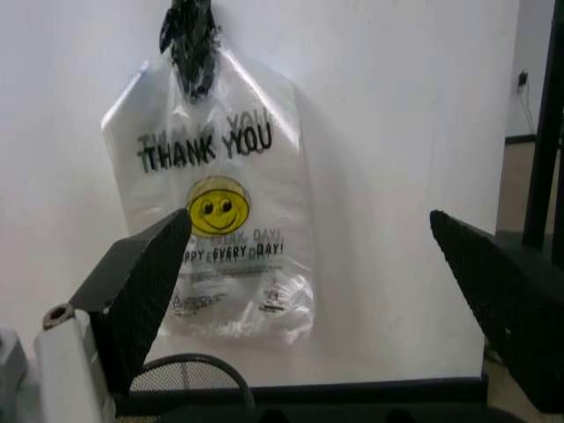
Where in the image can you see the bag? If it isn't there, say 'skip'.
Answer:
(216, 203)
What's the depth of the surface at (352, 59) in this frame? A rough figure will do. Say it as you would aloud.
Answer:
Forty-six centimetres.
